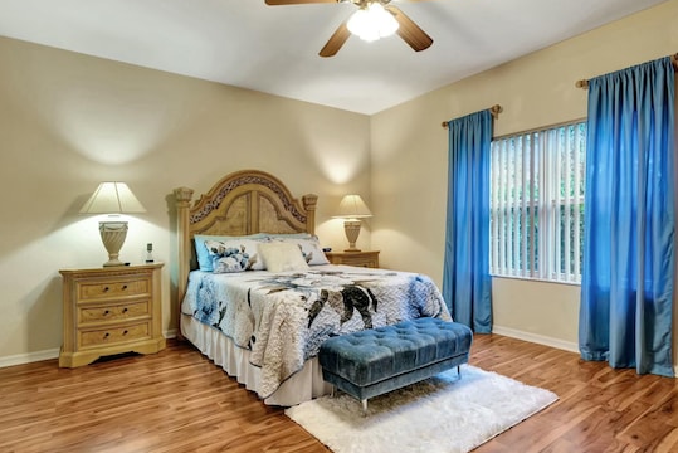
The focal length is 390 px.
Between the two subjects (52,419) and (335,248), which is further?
(335,248)

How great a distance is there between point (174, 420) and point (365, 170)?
4.04m

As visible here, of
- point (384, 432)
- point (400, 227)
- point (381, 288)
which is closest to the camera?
point (384, 432)

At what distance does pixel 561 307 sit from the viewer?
3.54m

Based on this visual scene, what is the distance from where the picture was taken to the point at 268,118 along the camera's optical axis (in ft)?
15.3

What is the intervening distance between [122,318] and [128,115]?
6.34 ft

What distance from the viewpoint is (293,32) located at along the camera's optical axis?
3164 mm

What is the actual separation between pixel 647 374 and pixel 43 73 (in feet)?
17.9

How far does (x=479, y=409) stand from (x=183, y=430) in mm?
1711

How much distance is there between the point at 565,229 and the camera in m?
3.55

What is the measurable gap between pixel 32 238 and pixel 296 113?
302 centimetres

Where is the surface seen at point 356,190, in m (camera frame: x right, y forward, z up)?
(0.25, 5.50, 0.51)

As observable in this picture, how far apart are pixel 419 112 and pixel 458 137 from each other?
0.77 meters

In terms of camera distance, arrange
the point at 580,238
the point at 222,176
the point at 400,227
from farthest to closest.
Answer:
1. the point at 400,227
2. the point at 222,176
3. the point at 580,238

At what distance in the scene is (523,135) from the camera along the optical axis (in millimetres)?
3824

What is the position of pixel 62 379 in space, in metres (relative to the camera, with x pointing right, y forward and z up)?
(-2.07, 2.94, -1.14)

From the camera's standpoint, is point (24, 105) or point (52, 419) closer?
point (52, 419)

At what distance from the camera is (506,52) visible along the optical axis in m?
3.63

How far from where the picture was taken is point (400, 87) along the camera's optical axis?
4546mm

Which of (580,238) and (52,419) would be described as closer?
(52,419)

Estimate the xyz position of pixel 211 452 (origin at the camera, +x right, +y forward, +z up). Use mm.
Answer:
(-635, 1973, -1126)

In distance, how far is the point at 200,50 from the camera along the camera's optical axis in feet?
11.5

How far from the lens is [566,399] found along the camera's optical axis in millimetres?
2523
